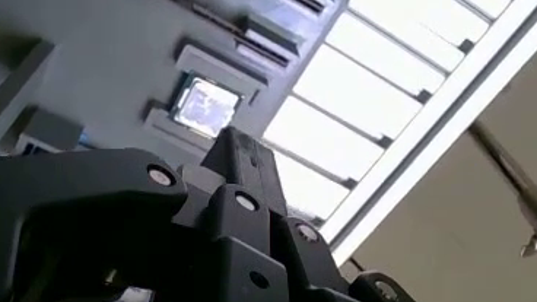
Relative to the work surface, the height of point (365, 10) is 0.0 cm.
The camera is 35.2 cm above the work surface.
